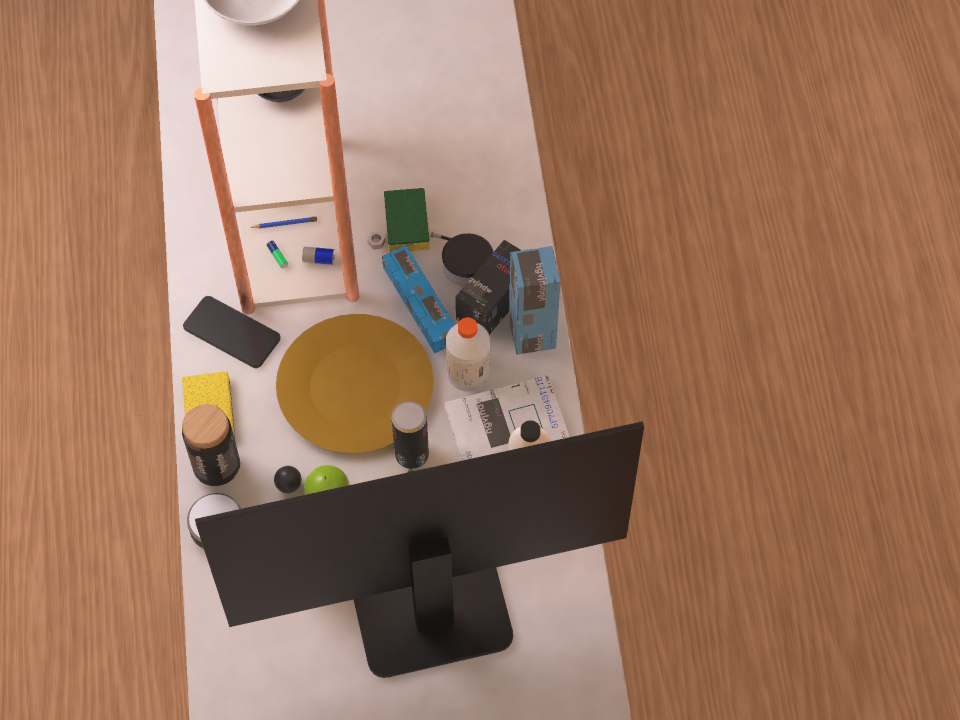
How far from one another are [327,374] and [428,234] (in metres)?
0.295

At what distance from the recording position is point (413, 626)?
2.863m

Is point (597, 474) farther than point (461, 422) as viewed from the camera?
No

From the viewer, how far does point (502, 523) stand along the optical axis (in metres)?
2.647

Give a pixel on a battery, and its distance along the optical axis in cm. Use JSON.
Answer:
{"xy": [277, 254], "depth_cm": 315.4}

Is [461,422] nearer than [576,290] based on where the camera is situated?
Yes

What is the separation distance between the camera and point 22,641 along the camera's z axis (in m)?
3.547

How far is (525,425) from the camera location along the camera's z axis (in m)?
2.857

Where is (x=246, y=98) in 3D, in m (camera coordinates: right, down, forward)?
(-0.360, -0.403, 2.972)

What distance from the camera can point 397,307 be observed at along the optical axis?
3.137 meters

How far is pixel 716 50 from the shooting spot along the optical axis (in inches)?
165.11

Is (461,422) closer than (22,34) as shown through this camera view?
Yes

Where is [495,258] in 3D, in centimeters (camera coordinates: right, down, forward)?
(2.5, -16.3, 309.4)

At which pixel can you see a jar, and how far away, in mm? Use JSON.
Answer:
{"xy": [210, 445], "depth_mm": 2863}

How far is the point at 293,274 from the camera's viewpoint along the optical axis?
3.152 meters

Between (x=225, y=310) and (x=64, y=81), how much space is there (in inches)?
49.36

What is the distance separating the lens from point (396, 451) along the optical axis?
296.7cm

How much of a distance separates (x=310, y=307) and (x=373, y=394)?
19.4 centimetres

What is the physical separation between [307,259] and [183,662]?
854 mm
